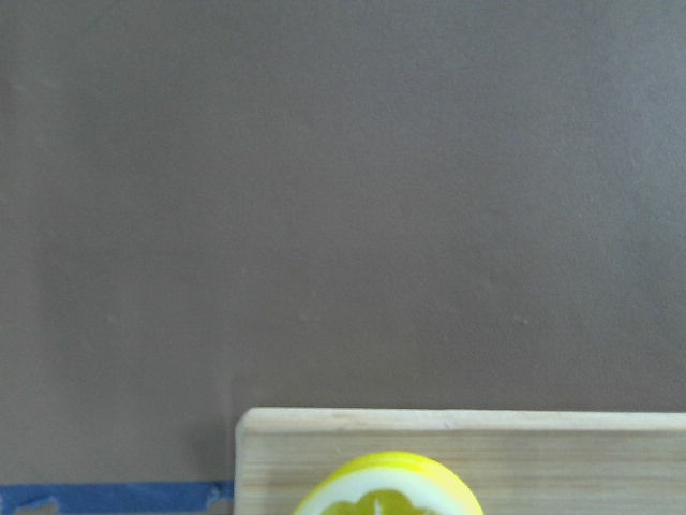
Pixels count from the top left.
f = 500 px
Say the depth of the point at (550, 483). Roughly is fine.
6 inches

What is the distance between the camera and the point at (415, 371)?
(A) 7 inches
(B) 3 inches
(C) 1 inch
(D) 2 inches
(A)

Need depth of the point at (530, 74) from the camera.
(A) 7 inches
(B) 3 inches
(A)

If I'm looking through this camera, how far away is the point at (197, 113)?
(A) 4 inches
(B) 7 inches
(B)

